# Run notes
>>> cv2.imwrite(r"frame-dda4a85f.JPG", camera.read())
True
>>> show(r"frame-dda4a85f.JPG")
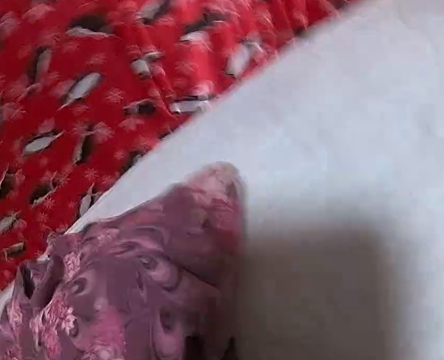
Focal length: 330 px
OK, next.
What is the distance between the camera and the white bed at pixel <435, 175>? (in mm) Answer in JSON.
{"result_mm": 128}
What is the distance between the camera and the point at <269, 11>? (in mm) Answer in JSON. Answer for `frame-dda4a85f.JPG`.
{"result_mm": 299}
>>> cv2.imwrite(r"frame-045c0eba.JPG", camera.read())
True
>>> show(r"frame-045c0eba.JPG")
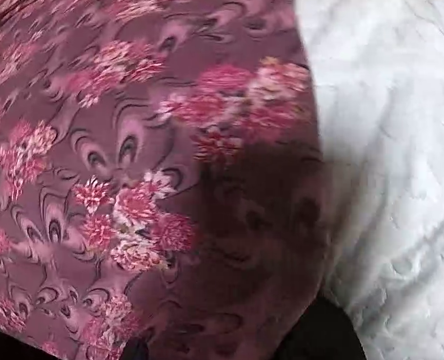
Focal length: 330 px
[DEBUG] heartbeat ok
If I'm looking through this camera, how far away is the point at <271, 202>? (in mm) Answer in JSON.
{"result_mm": 132}
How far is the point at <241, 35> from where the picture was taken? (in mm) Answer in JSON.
{"result_mm": 162}
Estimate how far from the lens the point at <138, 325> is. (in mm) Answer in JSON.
{"result_mm": 137}
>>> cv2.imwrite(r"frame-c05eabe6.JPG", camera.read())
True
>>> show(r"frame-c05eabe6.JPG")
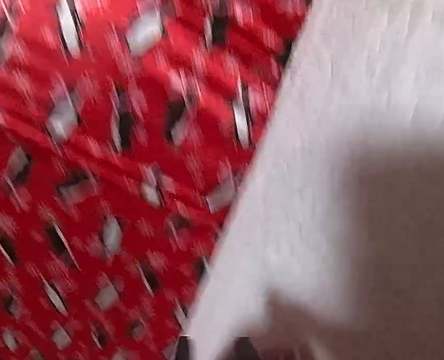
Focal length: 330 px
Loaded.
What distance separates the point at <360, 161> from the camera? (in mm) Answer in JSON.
{"result_mm": 127}
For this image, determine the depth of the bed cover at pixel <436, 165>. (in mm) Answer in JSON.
{"result_mm": 92}
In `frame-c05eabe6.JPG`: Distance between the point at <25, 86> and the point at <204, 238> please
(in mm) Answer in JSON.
{"result_mm": 226}
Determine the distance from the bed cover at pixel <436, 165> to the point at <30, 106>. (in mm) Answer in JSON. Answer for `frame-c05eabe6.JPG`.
{"result_mm": 265}
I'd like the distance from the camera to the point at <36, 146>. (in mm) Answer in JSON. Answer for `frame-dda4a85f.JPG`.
{"result_mm": 328}
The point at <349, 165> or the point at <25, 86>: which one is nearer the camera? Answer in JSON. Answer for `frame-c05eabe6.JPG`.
{"result": "point at <349, 165>"}
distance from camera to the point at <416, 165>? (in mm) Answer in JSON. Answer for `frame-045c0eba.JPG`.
{"result_mm": 123}
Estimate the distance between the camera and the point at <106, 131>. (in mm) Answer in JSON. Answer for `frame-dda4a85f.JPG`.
{"result_mm": 345}
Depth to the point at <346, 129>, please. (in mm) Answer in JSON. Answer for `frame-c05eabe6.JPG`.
{"result_mm": 138}
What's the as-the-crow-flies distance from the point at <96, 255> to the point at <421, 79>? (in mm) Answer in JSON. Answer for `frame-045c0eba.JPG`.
{"result_mm": 183}
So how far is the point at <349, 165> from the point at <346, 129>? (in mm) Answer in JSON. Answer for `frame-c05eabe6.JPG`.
{"result_mm": 17}
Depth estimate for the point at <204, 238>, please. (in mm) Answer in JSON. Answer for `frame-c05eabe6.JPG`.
{"result_mm": 330}
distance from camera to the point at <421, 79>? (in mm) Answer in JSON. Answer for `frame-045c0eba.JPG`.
{"result_mm": 128}
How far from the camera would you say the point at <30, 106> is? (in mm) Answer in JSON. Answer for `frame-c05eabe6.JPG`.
{"result_mm": 226}
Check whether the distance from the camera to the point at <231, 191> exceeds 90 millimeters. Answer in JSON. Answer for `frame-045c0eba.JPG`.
{"result": true}
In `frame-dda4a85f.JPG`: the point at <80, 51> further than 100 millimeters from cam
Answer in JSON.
{"result": true}
